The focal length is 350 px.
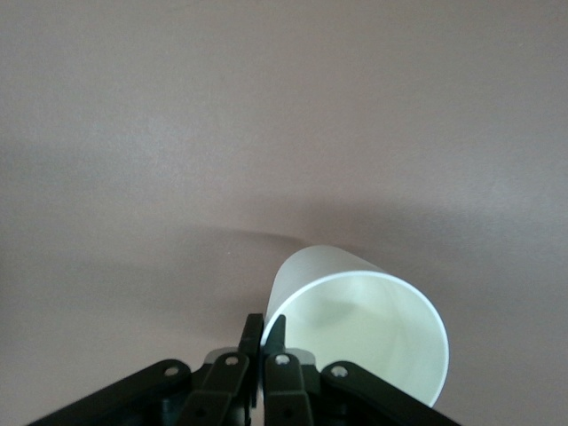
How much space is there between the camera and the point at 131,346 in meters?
0.24

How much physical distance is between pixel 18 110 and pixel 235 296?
0.624ft

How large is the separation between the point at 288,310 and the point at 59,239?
164mm

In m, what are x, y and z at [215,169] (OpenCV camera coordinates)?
(-0.048, -0.032, 0.232)

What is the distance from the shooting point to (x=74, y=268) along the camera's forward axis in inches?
9.30

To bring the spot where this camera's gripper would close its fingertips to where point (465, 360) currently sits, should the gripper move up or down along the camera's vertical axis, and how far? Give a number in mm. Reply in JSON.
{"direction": "down", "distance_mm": 44}

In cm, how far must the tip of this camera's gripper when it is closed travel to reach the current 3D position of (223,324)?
8.7

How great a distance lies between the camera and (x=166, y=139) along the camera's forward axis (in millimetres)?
229

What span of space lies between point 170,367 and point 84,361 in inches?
6.98

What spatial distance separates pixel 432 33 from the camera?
8.97 inches

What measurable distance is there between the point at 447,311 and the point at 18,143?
31.8 cm

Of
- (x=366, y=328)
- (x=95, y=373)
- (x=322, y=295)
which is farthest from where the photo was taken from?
(x=95, y=373)

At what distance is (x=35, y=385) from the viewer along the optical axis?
24.3cm

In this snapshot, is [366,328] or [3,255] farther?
[3,255]

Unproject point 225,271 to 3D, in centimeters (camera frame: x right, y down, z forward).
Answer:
(-4.2, 3.8, 23.9)

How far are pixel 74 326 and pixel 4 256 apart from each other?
0.220ft

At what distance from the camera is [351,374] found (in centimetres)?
10.8

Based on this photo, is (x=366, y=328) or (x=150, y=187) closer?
(x=366, y=328)

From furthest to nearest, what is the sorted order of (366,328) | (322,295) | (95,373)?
(95,373) > (322,295) > (366,328)

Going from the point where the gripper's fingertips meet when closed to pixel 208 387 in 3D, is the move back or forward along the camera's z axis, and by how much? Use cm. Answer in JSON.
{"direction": "back", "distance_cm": 6.6}

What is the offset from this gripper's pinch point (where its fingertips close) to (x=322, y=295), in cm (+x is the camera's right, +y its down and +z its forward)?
(3.4, -1.1, 5.9)

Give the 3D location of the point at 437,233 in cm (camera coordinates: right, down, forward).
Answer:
(10.6, 1.2, 24.1)

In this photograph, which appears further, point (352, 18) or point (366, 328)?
point (352, 18)

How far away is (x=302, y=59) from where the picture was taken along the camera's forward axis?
227mm

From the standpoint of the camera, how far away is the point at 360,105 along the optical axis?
0.758 ft

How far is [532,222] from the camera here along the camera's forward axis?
0.24m

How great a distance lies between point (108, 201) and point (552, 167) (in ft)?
1.01
